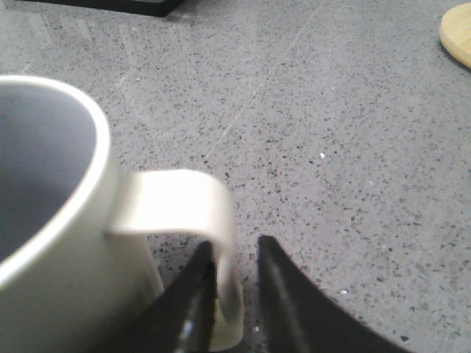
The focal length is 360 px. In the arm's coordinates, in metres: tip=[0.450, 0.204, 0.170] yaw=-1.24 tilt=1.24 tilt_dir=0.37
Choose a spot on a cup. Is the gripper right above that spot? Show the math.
Cup: at (79, 275)
Where the gripper would land: (249, 310)
Error right in the image ≈ -0.020 m
Error up in the image ≈ -0.037 m, after correcting for the viewing angle (in raw pixels, the point is above the landing spot)
Image right, in the arm's axes = (cos(yaw), sin(yaw)) = (cos(-1.24), sin(-1.24)) = (0.325, -0.946)
Image up, in the arm's axes = (-sin(yaw), cos(yaw)) = (0.946, 0.325)
Move = error right × image right + error up × image up = -0.020 × (0.325, -0.946) + (-0.037) × (0.946, 0.325) = (-0.042, 0.007) m
Goal = tip + move = (0.450, 0.204) + (-0.042, 0.007) = (0.408, 0.211) m
Length of the move = √((-0.042)² + 0.007²) = 0.043 m
Lined up (within 0.02 m)? 0.043 ≥ 0.02, so no
